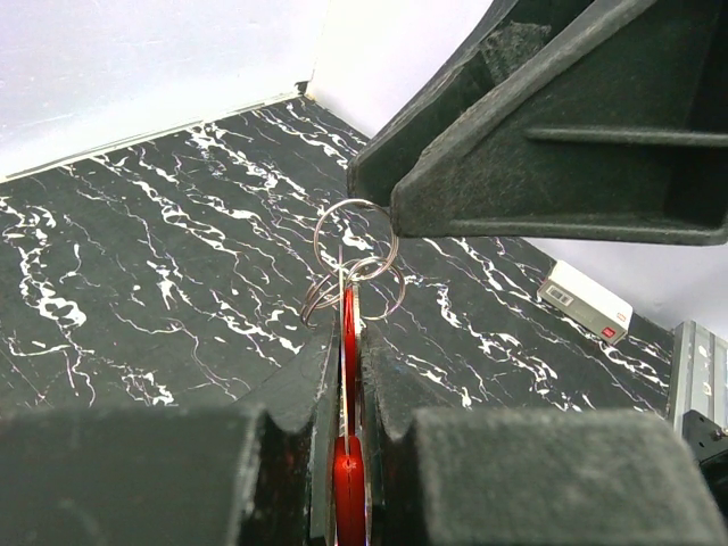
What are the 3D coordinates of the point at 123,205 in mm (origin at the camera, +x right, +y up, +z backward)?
(-254, 77, -484)

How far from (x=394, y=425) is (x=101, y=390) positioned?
0.353 m

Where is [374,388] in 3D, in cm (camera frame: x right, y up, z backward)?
(0.4, -2.2, -8.9)

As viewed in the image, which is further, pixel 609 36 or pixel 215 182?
pixel 215 182

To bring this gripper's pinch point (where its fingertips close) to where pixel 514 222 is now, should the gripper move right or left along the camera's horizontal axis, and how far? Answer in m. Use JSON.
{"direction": "right", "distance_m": 0.039}

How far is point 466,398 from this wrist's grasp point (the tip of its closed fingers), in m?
0.334

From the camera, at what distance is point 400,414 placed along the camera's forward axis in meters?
0.072

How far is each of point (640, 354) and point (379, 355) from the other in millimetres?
605

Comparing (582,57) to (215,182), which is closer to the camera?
(582,57)

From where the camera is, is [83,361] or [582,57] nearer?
[582,57]

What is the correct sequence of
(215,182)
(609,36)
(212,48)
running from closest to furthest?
(609,36), (215,182), (212,48)

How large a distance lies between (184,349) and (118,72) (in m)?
0.362

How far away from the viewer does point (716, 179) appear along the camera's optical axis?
0.105 metres

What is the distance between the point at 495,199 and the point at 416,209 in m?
0.019

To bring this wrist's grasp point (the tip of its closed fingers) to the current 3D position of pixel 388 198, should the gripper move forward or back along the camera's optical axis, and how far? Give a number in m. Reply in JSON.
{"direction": "back", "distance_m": 0.018}

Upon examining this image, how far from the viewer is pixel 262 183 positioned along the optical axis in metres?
0.584

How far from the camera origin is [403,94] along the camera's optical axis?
0.749 meters

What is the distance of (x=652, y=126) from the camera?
0.106 m

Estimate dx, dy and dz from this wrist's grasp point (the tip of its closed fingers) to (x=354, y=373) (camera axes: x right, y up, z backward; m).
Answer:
(0.001, -0.005, 0.038)

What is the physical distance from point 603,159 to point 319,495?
9.8cm

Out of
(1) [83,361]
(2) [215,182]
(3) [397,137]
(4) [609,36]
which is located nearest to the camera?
(4) [609,36]

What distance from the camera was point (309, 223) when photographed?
558 millimetres

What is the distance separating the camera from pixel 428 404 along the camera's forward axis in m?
0.079

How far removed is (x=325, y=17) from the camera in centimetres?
76.6

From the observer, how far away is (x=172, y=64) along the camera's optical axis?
0.581 meters

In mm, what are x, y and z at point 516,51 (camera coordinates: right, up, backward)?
(47, 66, -130)

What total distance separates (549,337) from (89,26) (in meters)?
0.632
